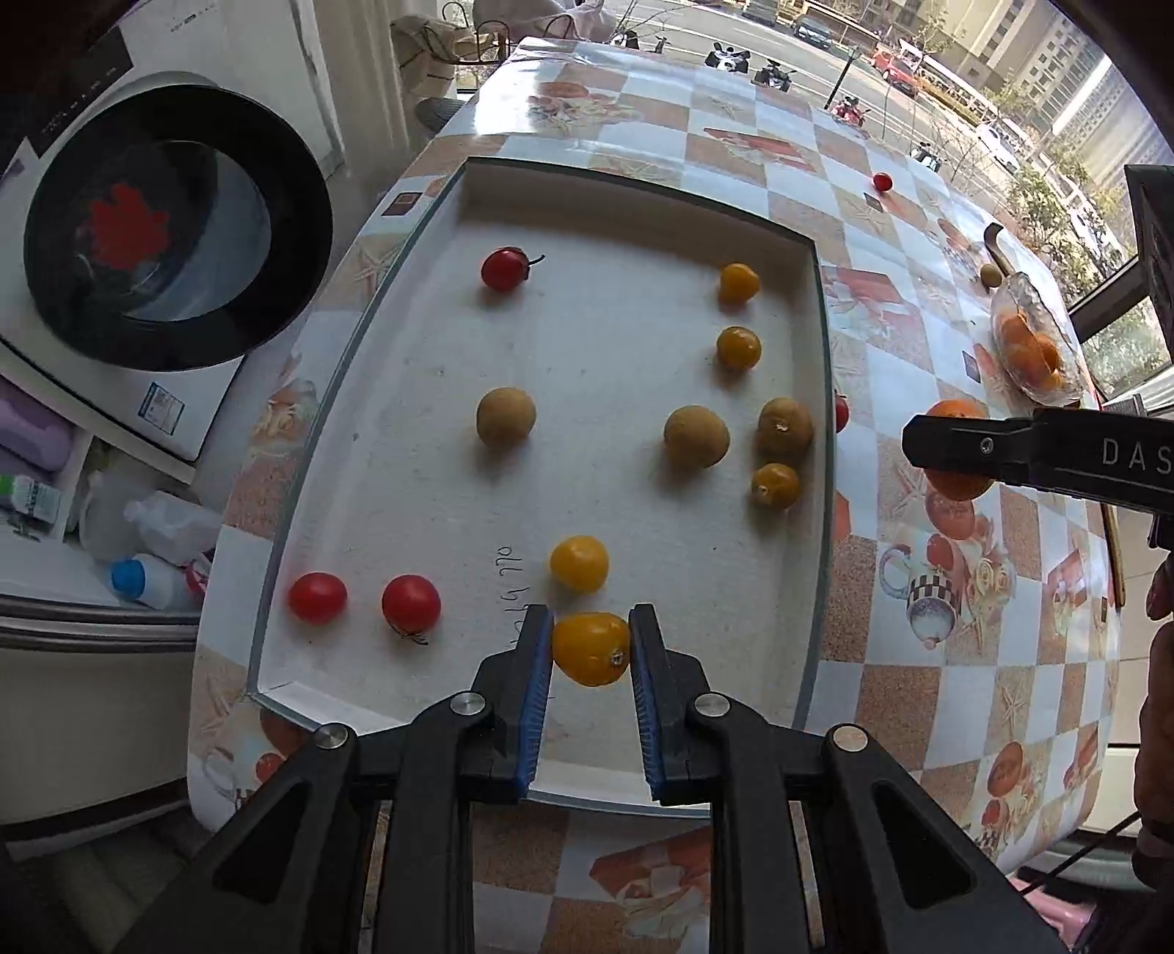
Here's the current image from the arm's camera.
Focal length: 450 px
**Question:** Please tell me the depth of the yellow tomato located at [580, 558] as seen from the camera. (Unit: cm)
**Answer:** Maybe 16.4 centimetres.

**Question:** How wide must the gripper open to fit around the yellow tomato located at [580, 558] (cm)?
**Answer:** Something like 2.2 centimetres.

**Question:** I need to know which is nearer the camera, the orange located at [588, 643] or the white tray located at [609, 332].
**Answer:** The orange.

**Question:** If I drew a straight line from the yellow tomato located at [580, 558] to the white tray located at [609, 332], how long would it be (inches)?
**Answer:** It's about 4.5 inches.

